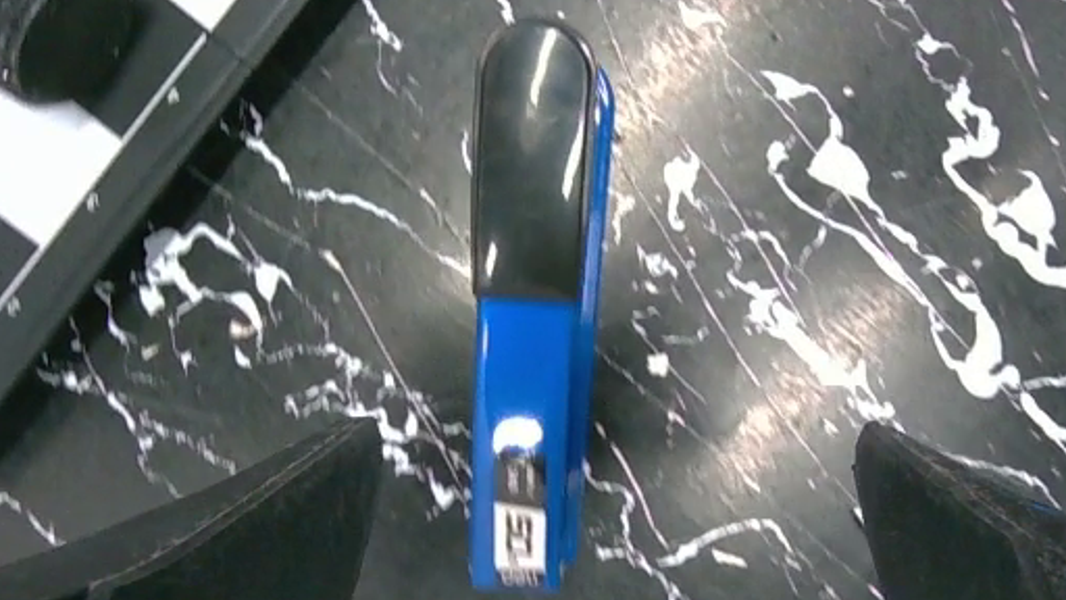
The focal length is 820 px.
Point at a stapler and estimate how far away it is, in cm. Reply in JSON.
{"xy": [544, 90], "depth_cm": 17.9}
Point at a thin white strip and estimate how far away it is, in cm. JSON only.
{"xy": [34, 261], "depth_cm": 21.4}
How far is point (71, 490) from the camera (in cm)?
24.1
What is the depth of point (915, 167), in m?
0.247
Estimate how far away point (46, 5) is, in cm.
17.7
